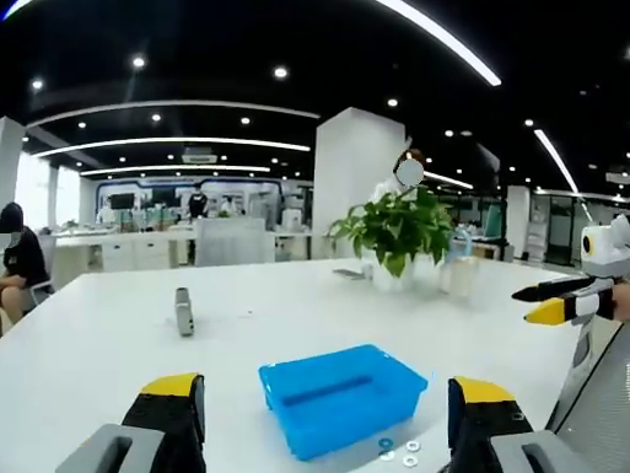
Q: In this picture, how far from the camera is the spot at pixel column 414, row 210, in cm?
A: 70.5 cm.
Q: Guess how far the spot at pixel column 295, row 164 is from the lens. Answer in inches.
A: 197.7 in.
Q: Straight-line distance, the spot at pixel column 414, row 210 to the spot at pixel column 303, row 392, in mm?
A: 581 mm.
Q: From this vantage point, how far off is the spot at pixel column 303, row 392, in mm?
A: 292 mm.
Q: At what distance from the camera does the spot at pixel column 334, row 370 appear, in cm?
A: 31.2 cm.
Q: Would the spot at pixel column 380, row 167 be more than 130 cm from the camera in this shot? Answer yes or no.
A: Yes.
